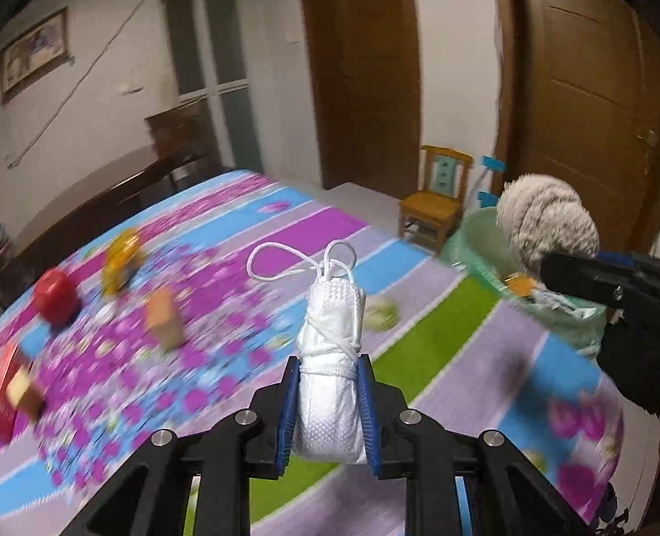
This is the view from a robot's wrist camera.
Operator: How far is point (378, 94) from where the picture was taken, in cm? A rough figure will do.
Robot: 154 centimeters.
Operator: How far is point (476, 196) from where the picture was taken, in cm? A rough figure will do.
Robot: 123 centimeters.
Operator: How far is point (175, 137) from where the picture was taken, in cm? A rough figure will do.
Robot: 159 centimeters.
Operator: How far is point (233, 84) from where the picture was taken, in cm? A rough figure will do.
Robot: 182 centimeters.
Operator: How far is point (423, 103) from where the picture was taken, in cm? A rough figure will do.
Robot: 119 centimeters.
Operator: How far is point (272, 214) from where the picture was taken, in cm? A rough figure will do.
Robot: 38 centimeters.
